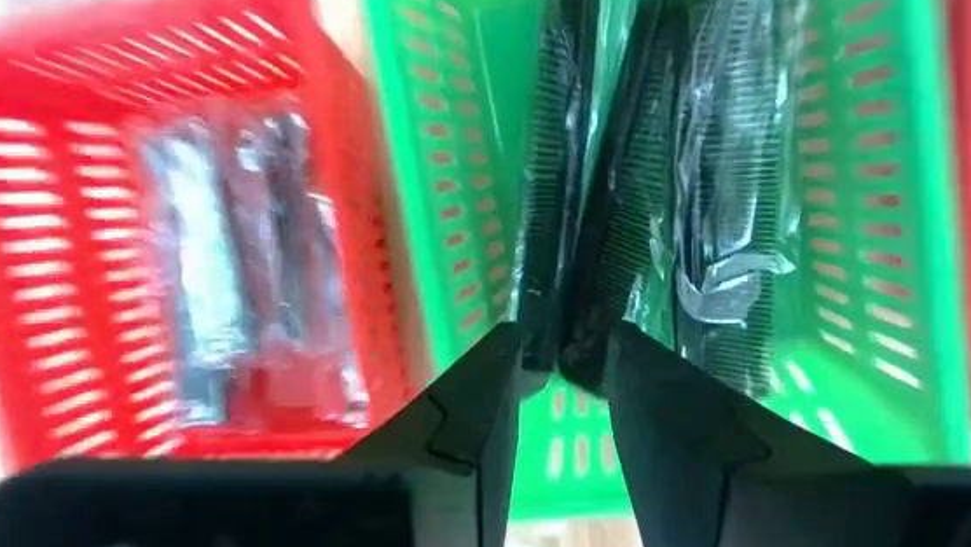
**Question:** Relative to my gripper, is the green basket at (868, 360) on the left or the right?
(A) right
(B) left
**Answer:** A

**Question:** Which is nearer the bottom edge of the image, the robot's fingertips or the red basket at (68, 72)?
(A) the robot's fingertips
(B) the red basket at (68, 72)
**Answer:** A

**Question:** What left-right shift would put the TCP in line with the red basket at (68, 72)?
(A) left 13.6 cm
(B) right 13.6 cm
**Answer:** A

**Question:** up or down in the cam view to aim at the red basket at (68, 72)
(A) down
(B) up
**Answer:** B

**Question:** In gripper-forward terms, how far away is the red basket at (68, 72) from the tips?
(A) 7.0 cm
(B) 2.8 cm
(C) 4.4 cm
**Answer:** A

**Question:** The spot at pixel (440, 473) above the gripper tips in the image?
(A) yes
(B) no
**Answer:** B

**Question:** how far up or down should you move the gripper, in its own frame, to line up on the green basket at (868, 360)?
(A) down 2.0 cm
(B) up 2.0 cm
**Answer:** A

